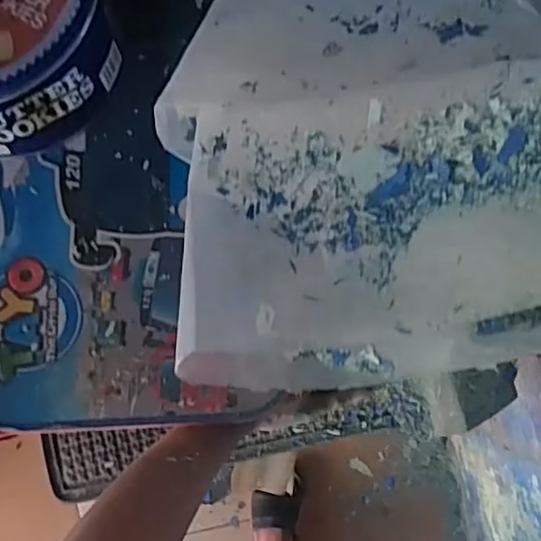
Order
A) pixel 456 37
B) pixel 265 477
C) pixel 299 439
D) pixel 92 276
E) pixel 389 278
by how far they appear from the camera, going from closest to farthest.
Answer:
pixel 389 278, pixel 456 37, pixel 92 276, pixel 299 439, pixel 265 477

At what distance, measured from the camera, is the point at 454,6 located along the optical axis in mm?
417

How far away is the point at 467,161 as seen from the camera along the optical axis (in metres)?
0.326

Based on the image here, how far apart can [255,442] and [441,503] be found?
2.614ft

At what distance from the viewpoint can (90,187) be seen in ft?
1.656

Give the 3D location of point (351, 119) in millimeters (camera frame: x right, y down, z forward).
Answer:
(45, -80, 350)

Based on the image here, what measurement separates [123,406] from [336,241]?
0.698 ft

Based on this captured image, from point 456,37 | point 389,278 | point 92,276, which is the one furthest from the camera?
point 92,276

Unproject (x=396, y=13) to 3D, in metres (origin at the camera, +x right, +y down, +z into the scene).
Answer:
(0.082, -0.161, 0.417)

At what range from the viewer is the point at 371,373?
31.1cm

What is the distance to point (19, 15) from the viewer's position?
455 millimetres

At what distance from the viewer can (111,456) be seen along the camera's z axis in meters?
0.545

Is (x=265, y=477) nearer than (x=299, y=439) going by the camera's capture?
No

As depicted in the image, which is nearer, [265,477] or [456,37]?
[456,37]

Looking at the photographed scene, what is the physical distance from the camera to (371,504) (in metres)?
1.192

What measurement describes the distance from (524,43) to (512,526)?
682 millimetres

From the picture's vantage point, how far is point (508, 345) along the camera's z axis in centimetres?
28.8

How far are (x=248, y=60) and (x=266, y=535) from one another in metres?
0.981

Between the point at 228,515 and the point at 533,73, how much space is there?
43.32 inches

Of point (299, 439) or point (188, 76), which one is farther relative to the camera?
point (299, 439)

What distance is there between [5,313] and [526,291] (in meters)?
0.375

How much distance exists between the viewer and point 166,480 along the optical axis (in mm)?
366

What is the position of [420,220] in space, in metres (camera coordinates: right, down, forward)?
(0.080, -0.024, 0.326)
